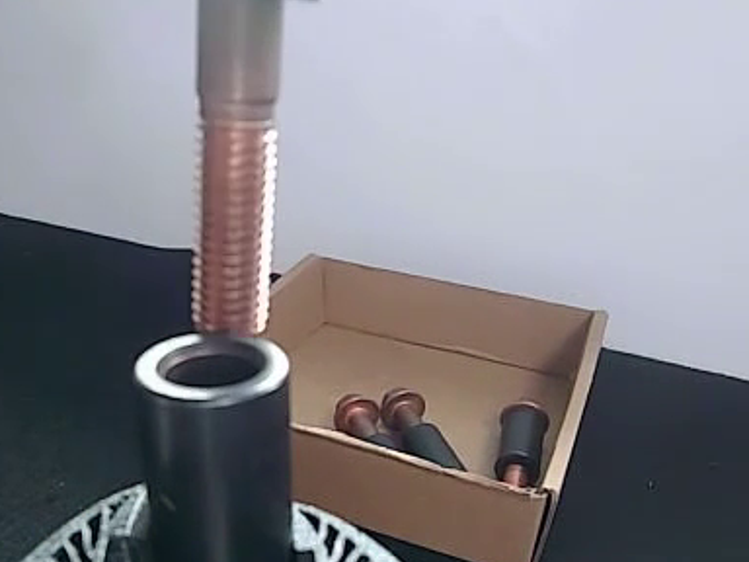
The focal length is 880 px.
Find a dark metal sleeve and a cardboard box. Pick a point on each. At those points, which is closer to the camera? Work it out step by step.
Dark metal sleeve: pixel (211, 393), depth ≈ 10.7 cm
Cardboard box: pixel (363, 330), depth ≈ 49.7 cm
Comparison: 10.7 < 49.7
Closer: dark metal sleeve
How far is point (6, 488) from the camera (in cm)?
37.7
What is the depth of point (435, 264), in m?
0.51
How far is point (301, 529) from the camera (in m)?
0.13
